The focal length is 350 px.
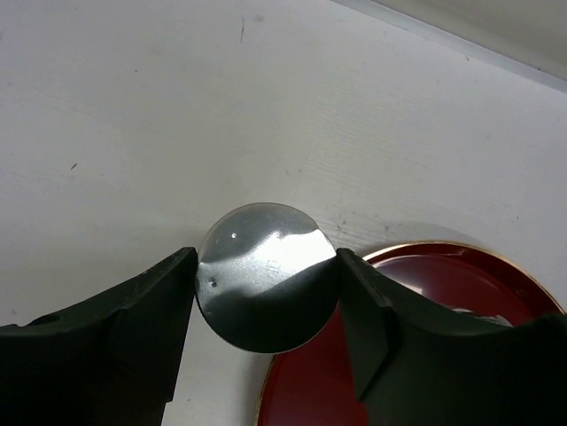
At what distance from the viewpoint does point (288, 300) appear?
13.2 cm

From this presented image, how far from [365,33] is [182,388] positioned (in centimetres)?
35.0

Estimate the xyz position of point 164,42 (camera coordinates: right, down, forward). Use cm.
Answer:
(-9.6, -14.9, 29.1)

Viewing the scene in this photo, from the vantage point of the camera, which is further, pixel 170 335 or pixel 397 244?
pixel 397 244

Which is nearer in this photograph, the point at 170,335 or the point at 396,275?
the point at 170,335

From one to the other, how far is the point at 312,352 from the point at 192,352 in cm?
9.4

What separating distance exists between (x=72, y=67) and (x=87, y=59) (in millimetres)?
13

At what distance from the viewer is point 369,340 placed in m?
0.092

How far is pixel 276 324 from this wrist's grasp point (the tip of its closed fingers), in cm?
3.0

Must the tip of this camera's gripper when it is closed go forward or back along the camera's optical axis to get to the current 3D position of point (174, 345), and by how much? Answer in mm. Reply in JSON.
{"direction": "back", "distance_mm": 31}

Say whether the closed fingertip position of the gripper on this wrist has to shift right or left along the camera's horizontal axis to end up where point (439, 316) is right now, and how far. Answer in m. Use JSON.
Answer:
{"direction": "right", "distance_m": 0.040}

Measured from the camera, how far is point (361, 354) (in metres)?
0.104

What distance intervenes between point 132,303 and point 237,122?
23.0cm

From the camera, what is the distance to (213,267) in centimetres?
13.2

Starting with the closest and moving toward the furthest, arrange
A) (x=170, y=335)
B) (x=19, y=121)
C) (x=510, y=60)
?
(x=170, y=335) < (x=19, y=121) < (x=510, y=60)

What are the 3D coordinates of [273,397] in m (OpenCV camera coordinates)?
(-0.003, 0.138, 0.264)

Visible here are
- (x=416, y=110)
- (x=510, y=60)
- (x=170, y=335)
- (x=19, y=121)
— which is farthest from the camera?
(x=510, y=60)

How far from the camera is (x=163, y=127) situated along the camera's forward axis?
11.08 inches

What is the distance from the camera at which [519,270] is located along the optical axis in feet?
0.966

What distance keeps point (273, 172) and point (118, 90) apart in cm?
14.2

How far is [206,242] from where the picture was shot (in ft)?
0.445

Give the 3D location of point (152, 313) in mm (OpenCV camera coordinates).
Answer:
(-35, 27, 98)

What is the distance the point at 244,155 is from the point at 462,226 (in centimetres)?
21.0

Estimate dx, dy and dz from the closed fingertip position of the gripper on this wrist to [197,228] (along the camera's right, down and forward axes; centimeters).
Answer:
(-5.9, -0.8, 12.6)

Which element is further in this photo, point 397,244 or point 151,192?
point 397,244

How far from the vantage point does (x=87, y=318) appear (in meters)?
0.075

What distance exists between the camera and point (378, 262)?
28.5 cm
